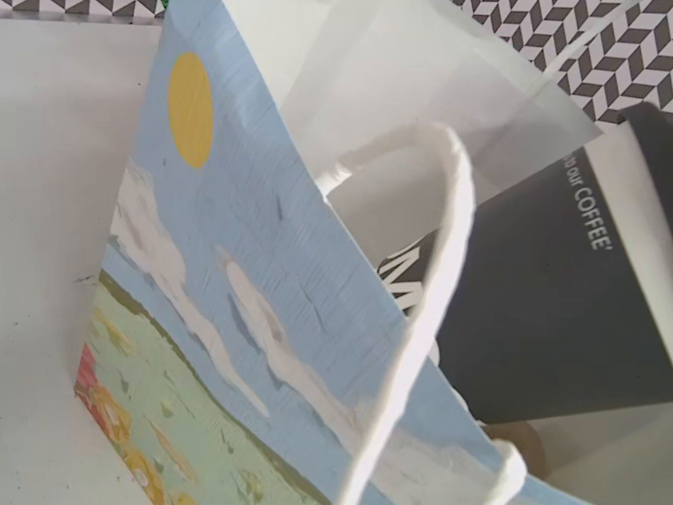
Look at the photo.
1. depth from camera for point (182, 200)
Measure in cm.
17 cm
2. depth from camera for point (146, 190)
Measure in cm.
18 cm
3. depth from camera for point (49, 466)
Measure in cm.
30 cm
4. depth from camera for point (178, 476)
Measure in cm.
26 cm
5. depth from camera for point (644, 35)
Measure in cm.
72 cm
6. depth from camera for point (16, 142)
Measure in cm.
42 cm
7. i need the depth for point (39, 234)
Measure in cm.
38 cm
